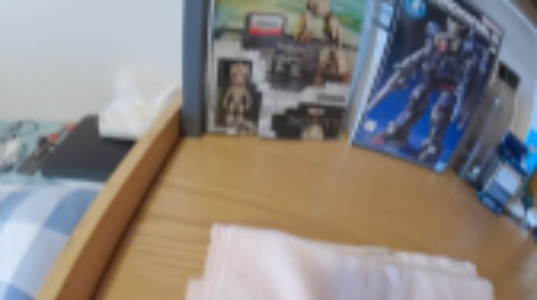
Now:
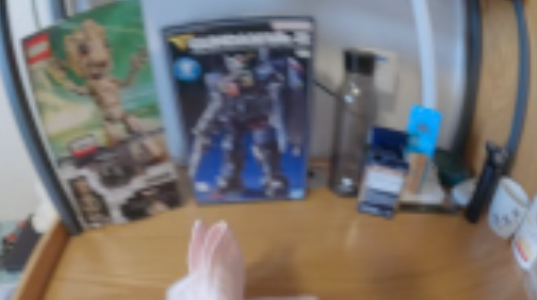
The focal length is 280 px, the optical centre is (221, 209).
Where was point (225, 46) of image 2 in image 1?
[449, 9]
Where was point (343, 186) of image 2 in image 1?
[471, 174]
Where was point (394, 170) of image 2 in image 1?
[516, 174]
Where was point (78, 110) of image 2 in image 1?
out of view
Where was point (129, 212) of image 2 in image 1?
[280, 126]
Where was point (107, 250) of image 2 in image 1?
[250, 164]
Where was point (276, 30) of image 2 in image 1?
[483, 23]
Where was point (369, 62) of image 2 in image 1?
[515, 79]
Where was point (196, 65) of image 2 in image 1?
[423, 8]
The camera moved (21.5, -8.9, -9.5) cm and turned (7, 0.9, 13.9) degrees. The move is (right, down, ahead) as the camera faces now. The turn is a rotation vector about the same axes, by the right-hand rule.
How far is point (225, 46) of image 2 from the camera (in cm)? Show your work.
Same point in image 1: (449, 9)
Lens distortion: too large to triangulate
Depth by eye ≈ 30.6 cm
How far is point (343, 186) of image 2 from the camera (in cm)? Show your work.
Same point in image 1: (471, 174)
Lens distortion: too large to triangulate
Depth by eye ≈ 46.3 cm
